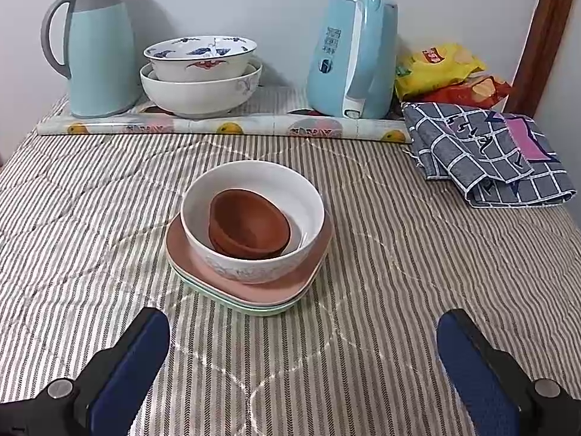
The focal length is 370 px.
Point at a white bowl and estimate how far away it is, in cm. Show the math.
Location: (277, 183)
Endpoints: (183, 196), (313, 242)
Span in the image = sqrt((313 - 183)^2 + (242 - 196)^2) = 138 px
Physical span: about 12.1 cm
Depth = focal length * physical span / span in the image = 370 * 12.1 / 138 = 32.4 cm
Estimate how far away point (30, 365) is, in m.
0.24
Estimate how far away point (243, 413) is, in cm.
25.3
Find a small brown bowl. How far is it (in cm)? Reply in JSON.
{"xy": [248, 226], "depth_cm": 32.5}
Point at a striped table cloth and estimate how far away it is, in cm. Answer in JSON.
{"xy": [317, 426], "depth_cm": 25.1}
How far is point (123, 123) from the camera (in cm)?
49.5
